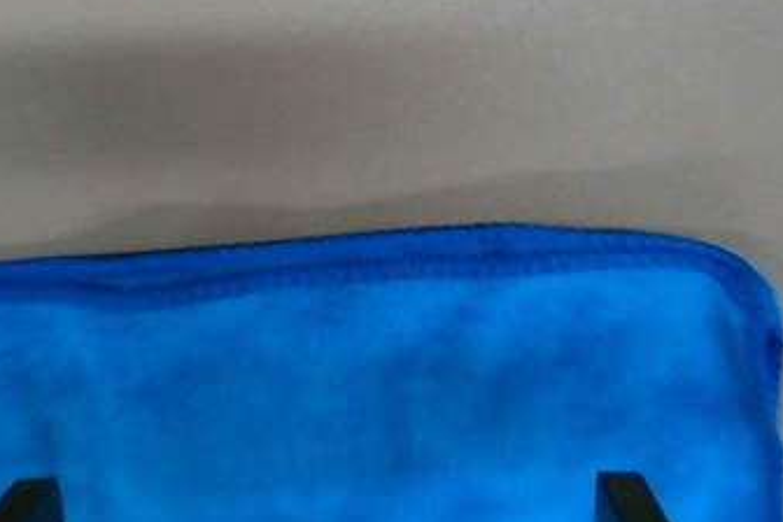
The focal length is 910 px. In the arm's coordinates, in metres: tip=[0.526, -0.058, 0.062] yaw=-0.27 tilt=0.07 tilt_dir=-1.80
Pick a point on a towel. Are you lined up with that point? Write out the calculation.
Towel: at (325, 450)
Spot straight below the gripper: (343, 362)
Gap right in the picture ≈ -0.006 m
Gap up in the picture ≈ -0.024 m
Picture right, in the arm's axes = (cos(yaw), sin(yaw)) = (cos(-0.27), sin(-0.27)) = (0.964, -0.267)
Picture up, in the arm's axes = (-sin(yaw), cos(yaw)) = (0.267, 0.964)
Move = gap right × picture right + gap up × picture up = -0.006 × (0.964, -0.267) + (-0.024) × (0.267, 0.964) = (-0.012, -0.022) m
Goal = tip + move = (0.526, -0.058) + (-0.012, -0.022) = (0.514, -0.080) m
Distance to move = √((-0.012)² + (-0.022)²) = 0.025 m
Lined up (within 0.02 m)? 0.025 ≥ 0.02, so no
